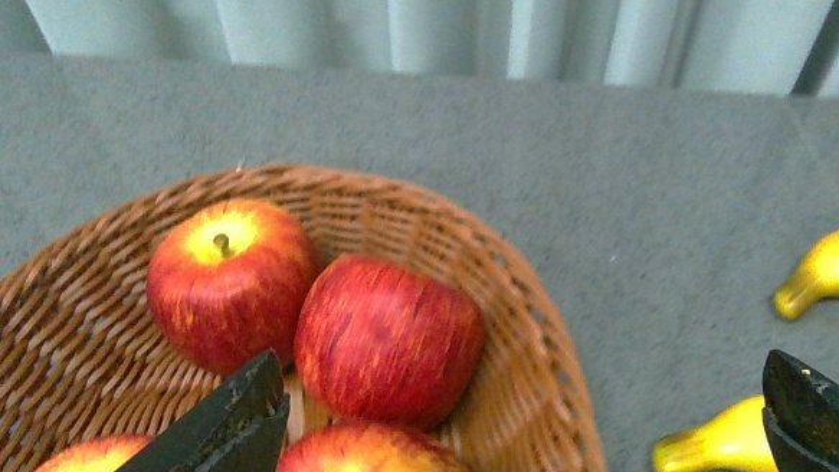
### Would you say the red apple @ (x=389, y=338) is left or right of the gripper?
Left.

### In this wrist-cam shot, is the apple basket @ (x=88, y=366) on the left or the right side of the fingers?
Left.

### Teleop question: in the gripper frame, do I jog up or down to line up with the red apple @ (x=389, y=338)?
Down.

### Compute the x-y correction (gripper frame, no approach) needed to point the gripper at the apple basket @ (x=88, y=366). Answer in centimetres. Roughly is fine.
Left 17cm; down 10cm.

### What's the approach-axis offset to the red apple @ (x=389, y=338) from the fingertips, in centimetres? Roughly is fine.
Around 7cm.

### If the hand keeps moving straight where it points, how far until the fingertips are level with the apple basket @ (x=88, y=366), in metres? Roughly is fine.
Around 0.11m.

